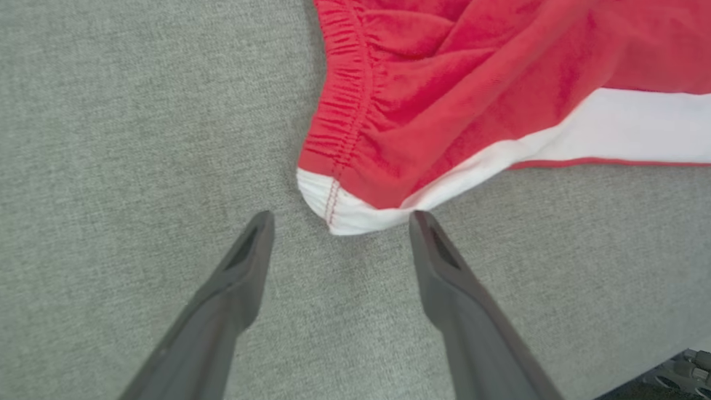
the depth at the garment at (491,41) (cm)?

roughly 13.1 cm

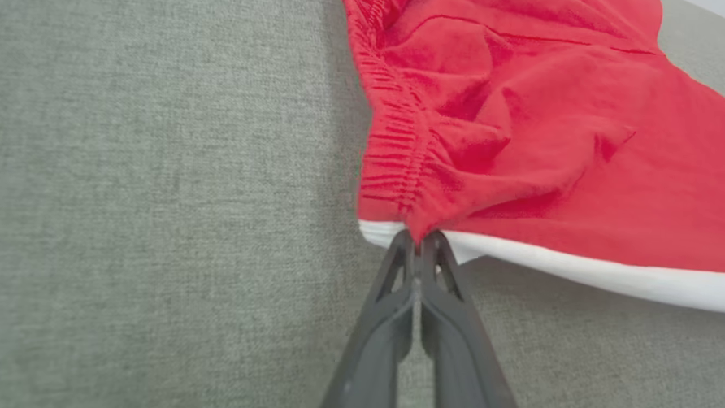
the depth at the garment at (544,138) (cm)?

roughly 15.4 cm

